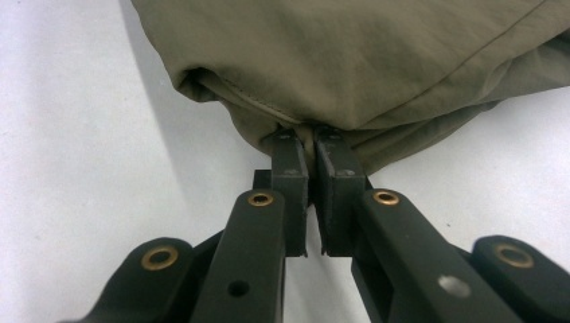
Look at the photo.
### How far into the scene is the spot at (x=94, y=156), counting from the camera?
Seen from the camera, the spot at (x=94, y=156) lies at a depth of 4.4 in.

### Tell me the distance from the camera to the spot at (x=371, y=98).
The camera's distance to the spot at (x=371, y=98) comes out to 3.1 in.

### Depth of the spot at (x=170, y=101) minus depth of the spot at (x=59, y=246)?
The extra depth of the spot at (x=170, y=101) over the spot at (x=59, y=246) is 0.9 in.

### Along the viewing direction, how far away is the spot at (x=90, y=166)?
The spot at (x=90, y=166) has a depth from the camera of 4.3 in.

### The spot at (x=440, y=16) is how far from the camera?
From where the picture was taken, the spot at (x=440, y=16) is about 3.3 in away.

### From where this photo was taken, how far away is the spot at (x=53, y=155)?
From the viewpoint of this photo, the spot at (x=53, y=155) is 4.3 in away.

